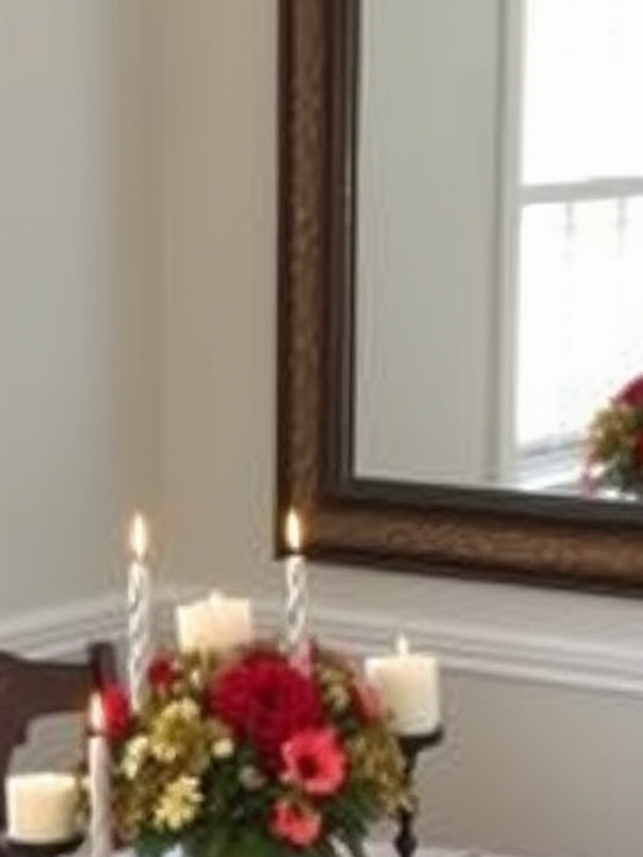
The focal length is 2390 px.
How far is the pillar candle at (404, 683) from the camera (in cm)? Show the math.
Opposite edges: (403, 638), (403, 739)
Actual size ~ 10.5 cm
Size in pixels = 739 - 638 = 101 px
Depth = focal length * actual size / size in pixels = 2390 * 10.5 / 101 = 248.5 cm
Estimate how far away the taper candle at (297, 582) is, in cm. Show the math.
Opposite edges: (292, 506), (297, 659)
Actual size ~ 15.6 cm
Size in pixels = sqrt((297 - 292)**2 + (659 - 506)**2) = 153 px
Depth = focal length * actual size / size in pixels = 2390 * 15.6 / 153 = 243.7 cm
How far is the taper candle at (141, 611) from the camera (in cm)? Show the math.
Opposite edges: (140, 512), (140, 706)
Actual size ~ 19.2 cm
Size in pixels = 706 - 512 = 194 px
Depth = focal length * actual size / size in pixels = 2390 * 19.2 / 194 = 236.5 cm
